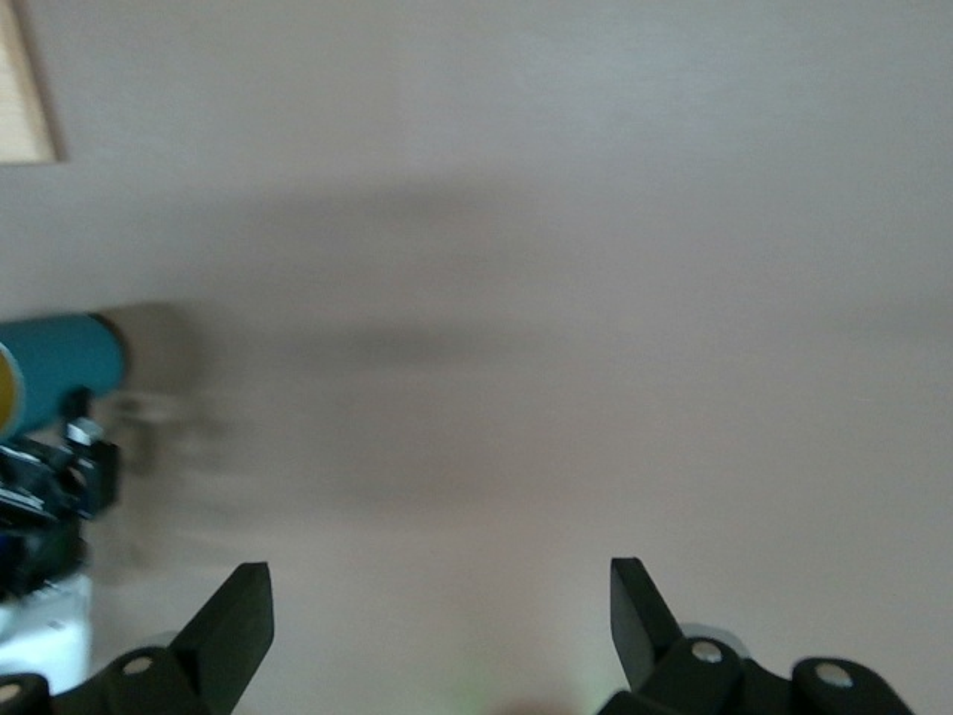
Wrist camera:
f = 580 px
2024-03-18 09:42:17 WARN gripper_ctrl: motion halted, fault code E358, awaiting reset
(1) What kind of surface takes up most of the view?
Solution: Most of the view is a plain, smooth, pale grey surface.
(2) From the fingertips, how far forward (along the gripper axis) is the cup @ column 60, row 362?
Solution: 25.9 centimetres
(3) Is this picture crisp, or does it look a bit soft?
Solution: It looks rather soft and blurry, especially across the background.
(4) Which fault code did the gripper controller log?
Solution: E358
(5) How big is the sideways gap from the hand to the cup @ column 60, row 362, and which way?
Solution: left: 29.2 centimetres
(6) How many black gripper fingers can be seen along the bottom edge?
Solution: Two black gripper fingers are visible.
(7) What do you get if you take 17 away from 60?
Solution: Taking 17 away from 60 leaves 43.
